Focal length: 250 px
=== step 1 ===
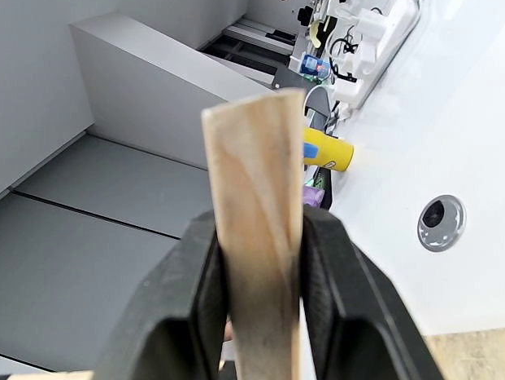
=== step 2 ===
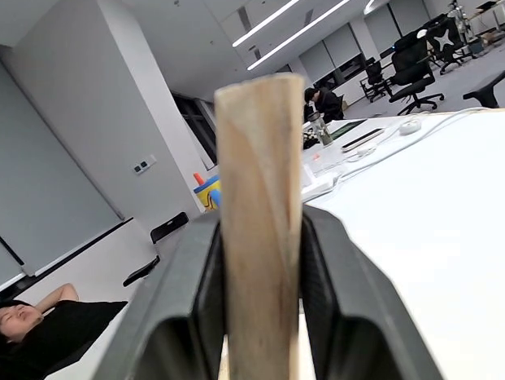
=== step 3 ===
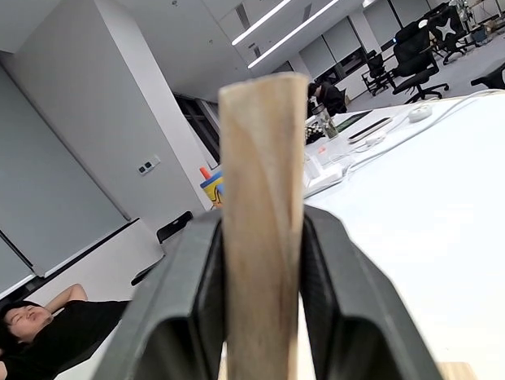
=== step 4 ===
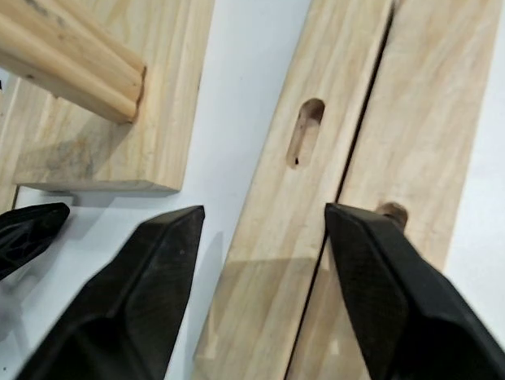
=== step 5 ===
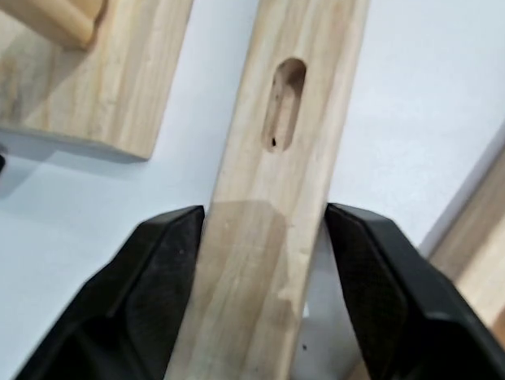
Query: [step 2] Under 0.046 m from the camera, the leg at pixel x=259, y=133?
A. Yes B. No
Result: B.
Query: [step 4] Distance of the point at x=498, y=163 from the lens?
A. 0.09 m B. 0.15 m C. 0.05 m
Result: A.
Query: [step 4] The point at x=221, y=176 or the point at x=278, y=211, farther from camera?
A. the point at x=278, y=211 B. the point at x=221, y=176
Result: B.
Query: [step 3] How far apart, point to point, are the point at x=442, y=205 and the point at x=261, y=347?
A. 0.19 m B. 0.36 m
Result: B.
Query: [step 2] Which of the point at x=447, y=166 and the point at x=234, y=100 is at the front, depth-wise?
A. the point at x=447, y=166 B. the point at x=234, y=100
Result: B.
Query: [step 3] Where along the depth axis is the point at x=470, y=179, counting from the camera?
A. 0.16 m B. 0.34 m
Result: B.
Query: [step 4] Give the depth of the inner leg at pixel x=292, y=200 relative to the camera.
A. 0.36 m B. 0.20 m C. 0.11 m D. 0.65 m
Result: C.
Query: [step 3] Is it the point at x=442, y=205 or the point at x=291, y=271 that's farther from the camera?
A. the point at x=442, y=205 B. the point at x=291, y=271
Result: A.
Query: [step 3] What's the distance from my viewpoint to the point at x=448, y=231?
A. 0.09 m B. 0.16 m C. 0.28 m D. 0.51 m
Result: C.
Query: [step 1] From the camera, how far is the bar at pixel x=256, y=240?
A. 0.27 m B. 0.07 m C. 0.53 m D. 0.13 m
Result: B.
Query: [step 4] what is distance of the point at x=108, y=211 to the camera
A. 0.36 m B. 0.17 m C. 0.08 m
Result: B.
